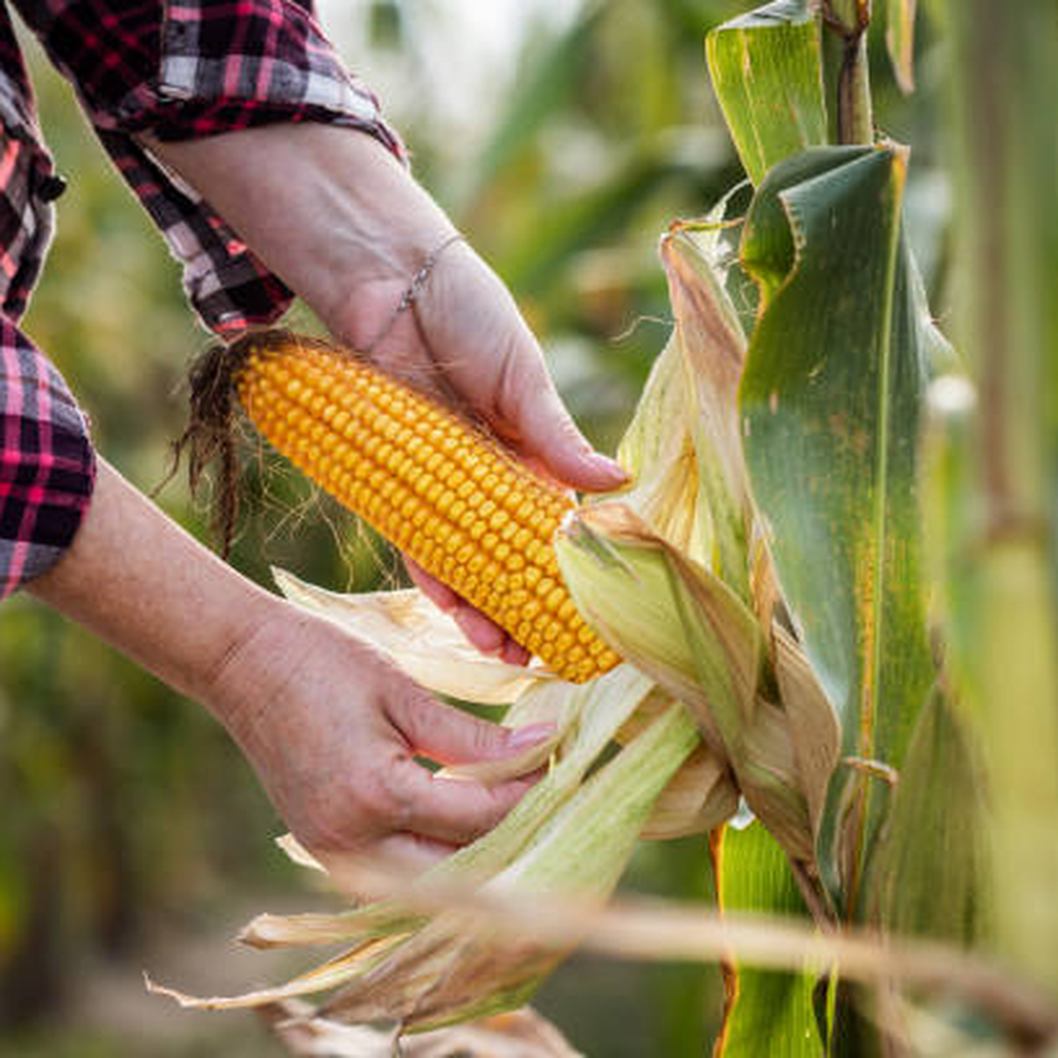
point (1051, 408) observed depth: 496 millimeters.
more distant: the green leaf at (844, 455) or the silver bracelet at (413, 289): The silver bracelet.
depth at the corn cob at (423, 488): 820 millimeters.
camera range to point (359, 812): 773 millimeters.
